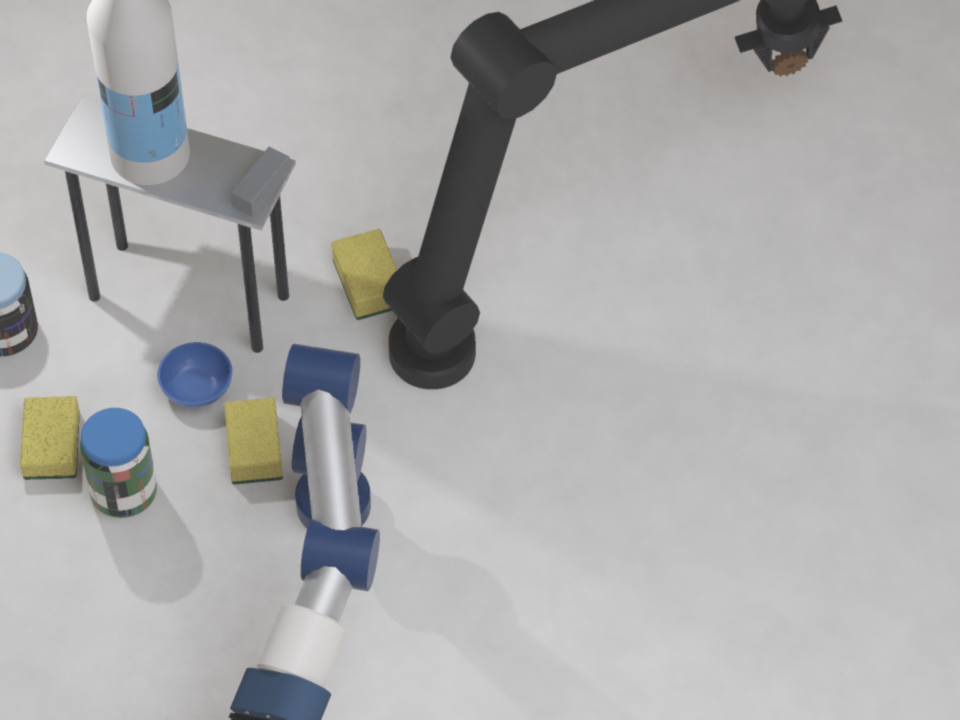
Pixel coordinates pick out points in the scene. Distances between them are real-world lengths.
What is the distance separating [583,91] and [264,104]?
1.293 feet

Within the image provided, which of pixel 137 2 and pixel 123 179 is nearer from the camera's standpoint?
pixel 137 2

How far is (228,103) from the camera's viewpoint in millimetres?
3568

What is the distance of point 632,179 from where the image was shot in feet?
11.494

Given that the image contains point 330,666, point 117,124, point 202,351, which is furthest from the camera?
point 202,351

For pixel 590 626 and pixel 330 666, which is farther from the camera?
pixel 590 626

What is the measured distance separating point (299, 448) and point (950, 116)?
97.5 centimetres

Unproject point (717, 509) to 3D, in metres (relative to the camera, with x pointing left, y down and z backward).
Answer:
(-0.266, 0.167, -3.244)

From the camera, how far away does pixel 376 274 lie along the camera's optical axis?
11.078ft

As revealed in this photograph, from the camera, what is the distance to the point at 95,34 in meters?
2.985

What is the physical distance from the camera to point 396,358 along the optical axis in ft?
10.884

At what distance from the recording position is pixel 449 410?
331.7cm

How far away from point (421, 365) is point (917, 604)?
0.621m

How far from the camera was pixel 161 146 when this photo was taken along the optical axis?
3.122 m

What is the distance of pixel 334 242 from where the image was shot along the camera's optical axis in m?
3.402

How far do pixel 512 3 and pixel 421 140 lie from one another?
0.247 m

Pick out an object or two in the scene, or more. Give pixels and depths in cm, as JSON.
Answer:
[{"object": "sponge", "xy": [364, 271], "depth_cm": 337.9}, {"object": "block", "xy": [260, 181], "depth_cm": 313.9}]

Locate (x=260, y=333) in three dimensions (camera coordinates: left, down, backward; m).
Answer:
(0.253, -0.031, -3.333)
